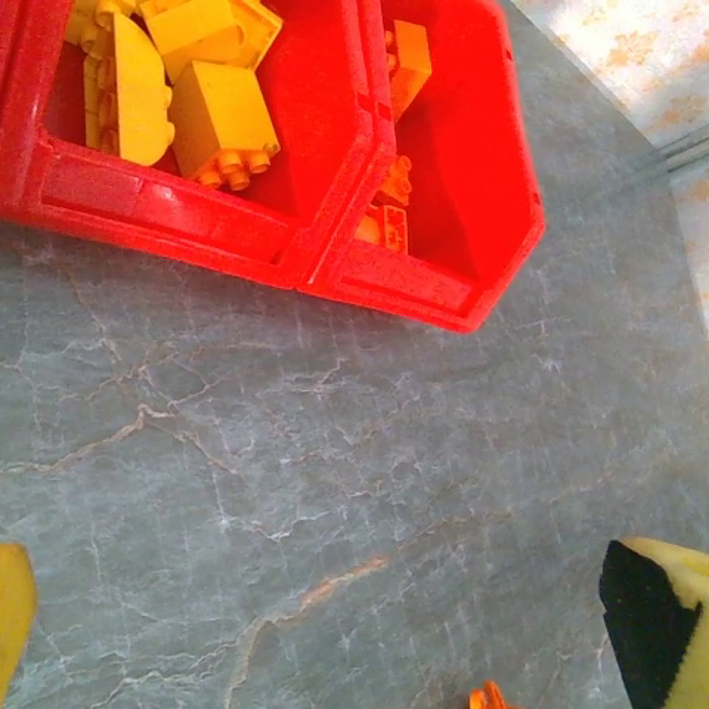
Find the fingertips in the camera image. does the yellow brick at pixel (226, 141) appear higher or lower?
higher
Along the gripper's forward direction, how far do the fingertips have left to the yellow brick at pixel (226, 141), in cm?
17.6 centimetres
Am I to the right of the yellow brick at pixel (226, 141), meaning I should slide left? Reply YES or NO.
YES
